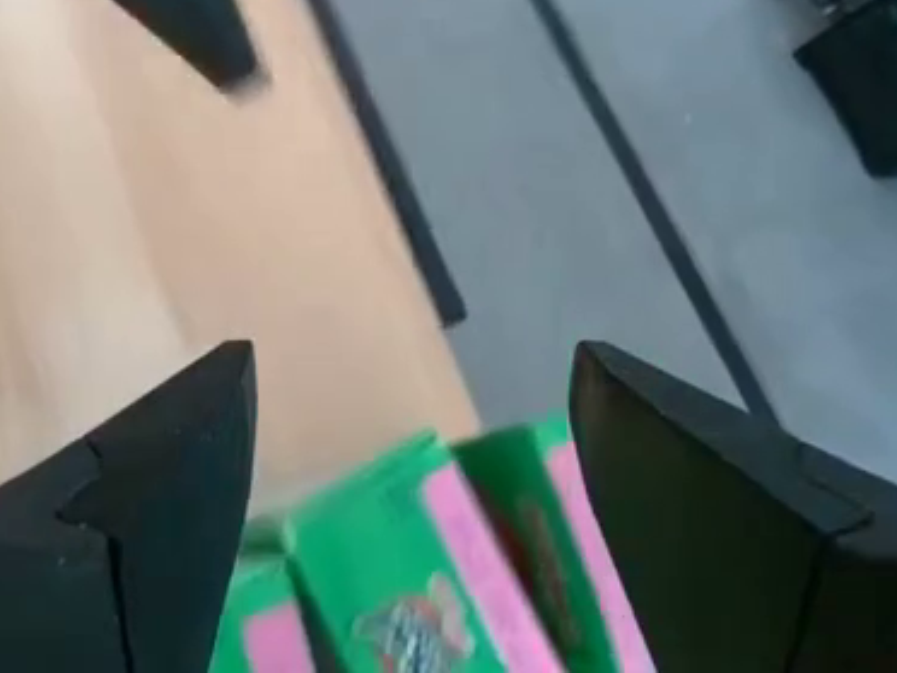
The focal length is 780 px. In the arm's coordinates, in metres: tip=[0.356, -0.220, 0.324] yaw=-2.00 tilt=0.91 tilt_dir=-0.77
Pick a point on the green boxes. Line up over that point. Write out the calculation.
Green boxes: at (442, 553)
Going straight down, the gripper lands at: (164, 533)
Gap right in the picture ~ 0.037 m
Gap up in the picture ~ -0.016 m
Picture right, in the arm's axes = (cos(yaw), sin(yaw)) = (cos(-2.00), sin(-2.00)) = (-0.416, -0.909)
Picture up, in the arm's axes = (-sin(yaw), cos(yaw)) = (0.909, -0.416)
Move = gap right * picture right + gap up * picture up = 0.037 * (-0.416, -0.909) + (-0.016) * (0.909, -0.416) = (-0.030, -0.027) m
Goal = tip + move = (0.356, -0.220) + (-0.030, -0.027) = (0.326, -0.247) m
Distance to move = sqrt((-0.030)**2 + (-0.027)**2) = 0.040 m
Lined up already (within 0.02 m)? 0.040 >= 0.02, so no
